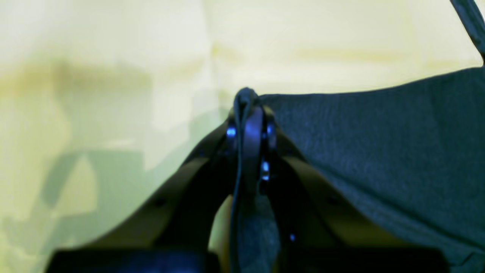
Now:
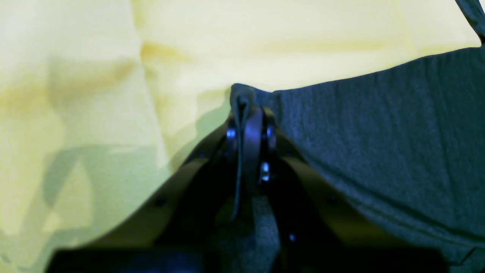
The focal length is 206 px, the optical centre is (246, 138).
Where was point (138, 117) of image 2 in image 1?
[203, 104]
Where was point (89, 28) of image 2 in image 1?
[169, 30]
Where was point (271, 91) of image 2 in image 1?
[304, 92]
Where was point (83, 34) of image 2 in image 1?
[165, 34]
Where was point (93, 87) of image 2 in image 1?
[171, 77]
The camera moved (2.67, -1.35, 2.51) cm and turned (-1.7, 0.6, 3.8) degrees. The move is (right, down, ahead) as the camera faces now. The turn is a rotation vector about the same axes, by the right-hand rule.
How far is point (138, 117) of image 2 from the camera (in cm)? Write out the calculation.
In image 1: (203, 104)
Lens distortion: small
Corrected for the turn = (203, 104) rotated by (1.7, -0.6, -3.8) degrees = (198, 101)
Parallax in x = 198 - 138 = 60 px
Pixels from centre = 198 - 246 = -48 px
Depth = (focal length * move right - pixels from centre * move ahead) / parallax = (206 * 2.67 - (-48) * 2.51) / 60 = (550.02 - (-120.48)) / 60 = 670.5 / 60 = 11.2 cm
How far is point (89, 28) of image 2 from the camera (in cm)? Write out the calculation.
In image 1: (169, 30)
Lens distortion: small
Corrected for the turn = (169, 30) rotated by (1.7, -0.6, -3.8) degrees = (158, 27)
Parallax in x = 158 - 89 = 69 px
Pixels from centre = 158 - 246 = -88 px
Depth = (focal length * move right - pixels from centre * move ahead) / parallax = (206 * 2.67 - (-88) * 2.51) / 69 = (550.02 - (-220.88)) / 69 = 770.9 / 69 = 11.2 cm
